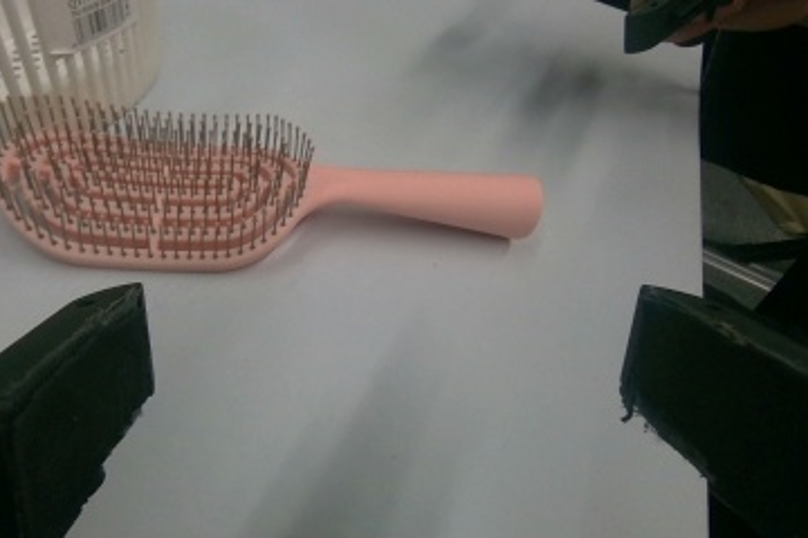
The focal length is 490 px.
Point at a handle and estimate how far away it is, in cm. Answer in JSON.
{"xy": [481, 202], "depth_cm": 21.5}
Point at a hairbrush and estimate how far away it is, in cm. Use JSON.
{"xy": [135, 189], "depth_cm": 19.8}
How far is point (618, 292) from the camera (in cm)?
22.9
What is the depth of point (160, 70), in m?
0.28
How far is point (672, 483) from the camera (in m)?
0.17
